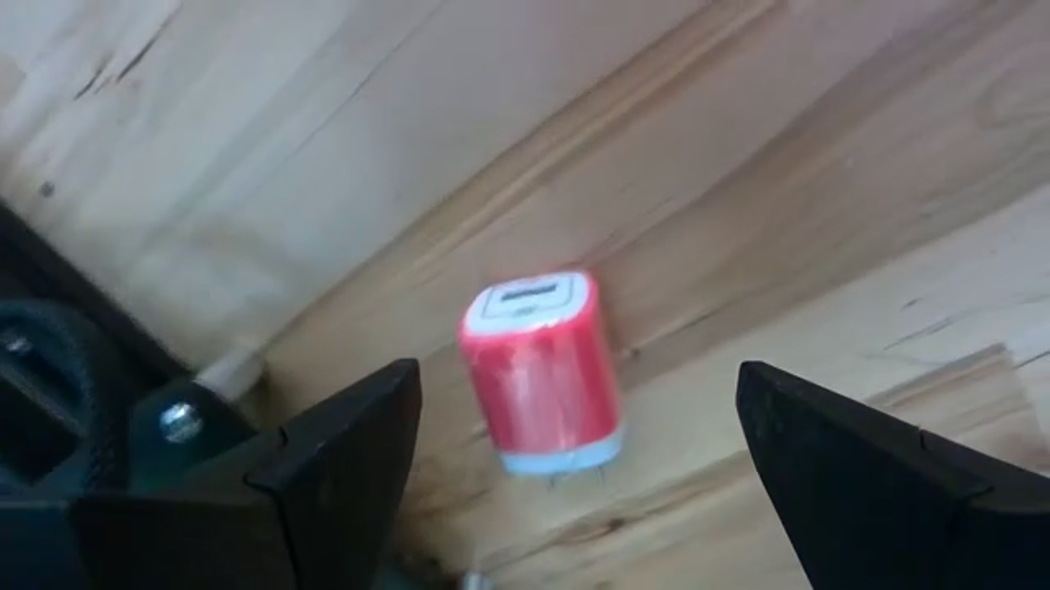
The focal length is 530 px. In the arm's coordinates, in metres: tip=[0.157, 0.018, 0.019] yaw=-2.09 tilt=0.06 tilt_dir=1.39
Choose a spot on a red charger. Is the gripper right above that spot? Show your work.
Red charger: at (534, 346)
Spot straight below the gripper: (577, 392)
Offset right in the picture ≈ -0.009 m
Offset up in the picture ≈ 0.011 m
Picture right, in the arm's axes = (cos(yaw), sin(yaw)) = (cos(-2.09), sin(-2.09)) = (-0.496, -0.868)
Picture up, in the arm's axes = (-sin(yaw), cos(yaw)) = (0.868, -0.496)
Move = offset right × picture right + offset up × picture up = -0.009 × (-0.496, -0.868) + 0.011 × (0.868, -0.496) = (0.014, 0.002) m
Target = tip + move = (0.157, 0.018) + (0.014, 0.002) = (0.171, 0.020) m
Distance to move = √(0.014² + 0.002²) = 0.014 m
Lined up (within 0.02 m)? 0.014 < 0.02, so yes
